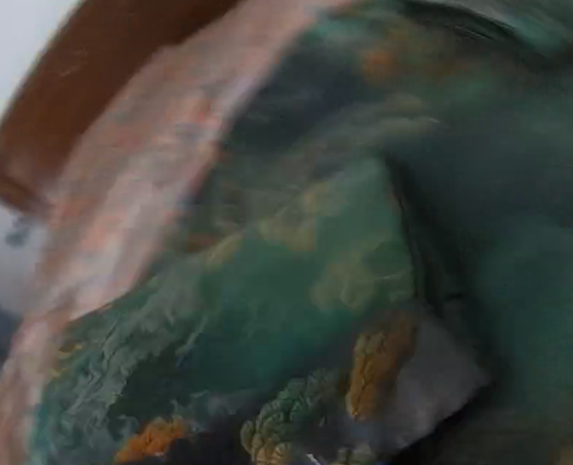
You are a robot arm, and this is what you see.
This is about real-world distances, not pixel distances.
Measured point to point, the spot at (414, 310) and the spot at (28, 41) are 213.8 cm apart.
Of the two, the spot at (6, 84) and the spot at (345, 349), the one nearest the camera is the spot at (345, 349).
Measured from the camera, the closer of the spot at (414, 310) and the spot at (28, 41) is the spot at (414, 310).
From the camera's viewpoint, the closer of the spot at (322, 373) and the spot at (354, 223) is the spot at (322, 373).
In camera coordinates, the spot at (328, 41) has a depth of 24.0 cm.
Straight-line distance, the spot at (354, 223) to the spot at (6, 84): 218.4 cm.
